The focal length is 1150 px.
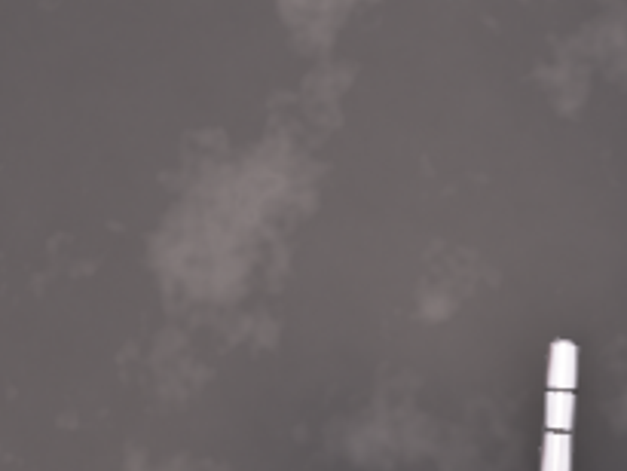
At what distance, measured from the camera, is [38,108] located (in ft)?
0.860

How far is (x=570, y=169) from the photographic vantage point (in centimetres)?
22.5

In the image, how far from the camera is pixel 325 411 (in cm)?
23.3

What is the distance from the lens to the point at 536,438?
0.220m

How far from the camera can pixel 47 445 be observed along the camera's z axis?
0.822 ft

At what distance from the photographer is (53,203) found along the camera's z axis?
0.846 feet
